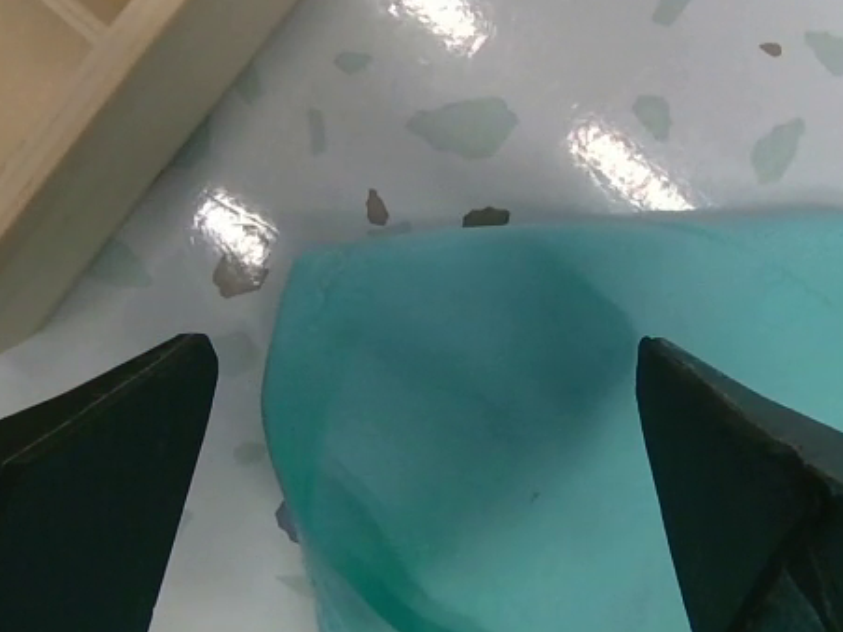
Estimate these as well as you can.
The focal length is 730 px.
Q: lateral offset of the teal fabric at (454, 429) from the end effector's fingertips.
0.006 meters right
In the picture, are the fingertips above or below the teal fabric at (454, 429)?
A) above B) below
A
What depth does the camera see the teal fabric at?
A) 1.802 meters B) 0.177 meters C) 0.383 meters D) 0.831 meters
B
